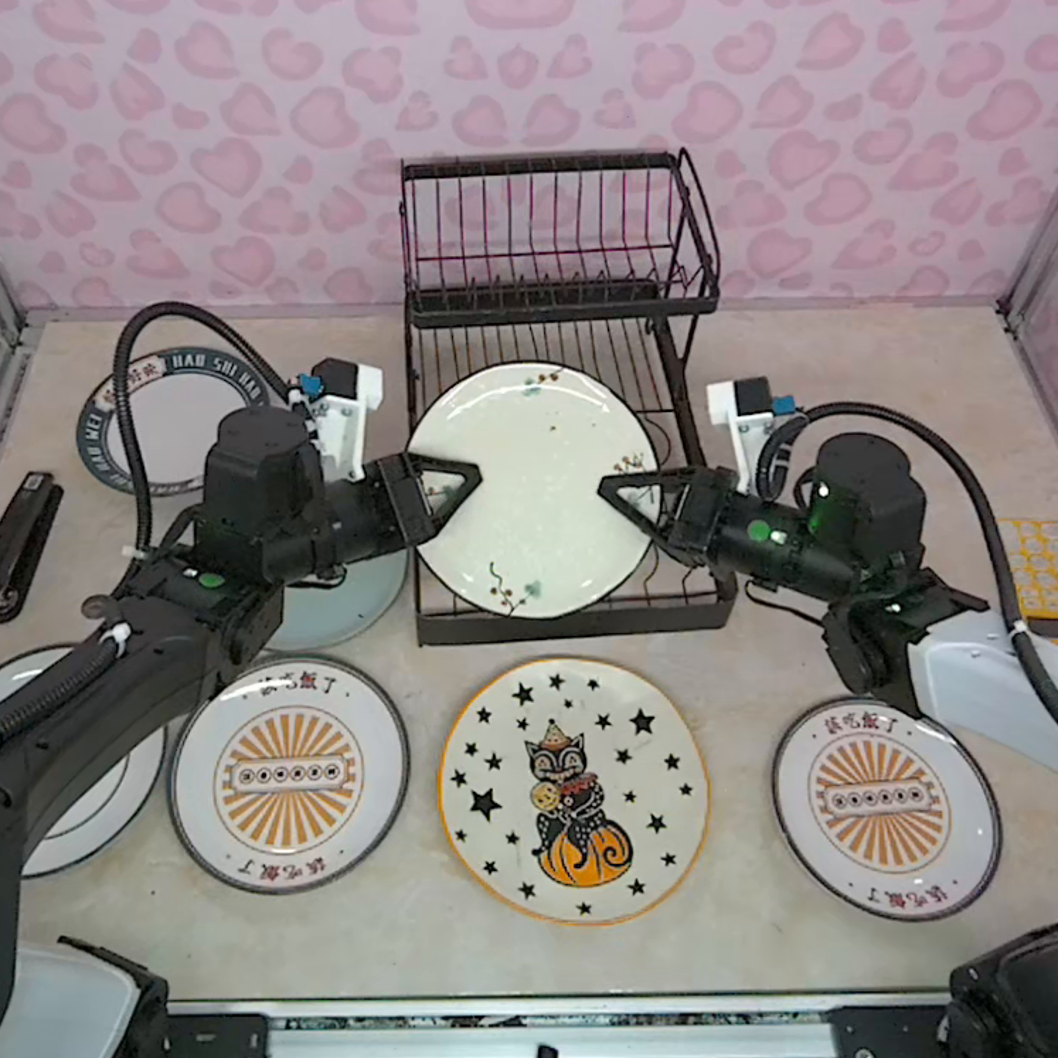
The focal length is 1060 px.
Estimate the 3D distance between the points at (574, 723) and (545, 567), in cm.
19.1
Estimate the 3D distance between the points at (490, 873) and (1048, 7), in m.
0.915
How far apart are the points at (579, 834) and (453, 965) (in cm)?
13.7
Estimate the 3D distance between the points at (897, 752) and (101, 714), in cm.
67.2
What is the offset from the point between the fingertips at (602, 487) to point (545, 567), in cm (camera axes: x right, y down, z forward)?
-4.6, 5.7, -2.5
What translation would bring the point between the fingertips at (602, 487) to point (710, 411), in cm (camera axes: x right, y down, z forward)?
7.7, -5.9, -2.6
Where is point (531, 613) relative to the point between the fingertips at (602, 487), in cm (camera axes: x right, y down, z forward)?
-5.7, 8.9, -4.1
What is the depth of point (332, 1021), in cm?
78.2
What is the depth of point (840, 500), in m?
0.674
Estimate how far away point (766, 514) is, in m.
0.745
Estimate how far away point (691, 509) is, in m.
0.765
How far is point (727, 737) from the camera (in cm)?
90.5
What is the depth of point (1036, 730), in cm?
55.8
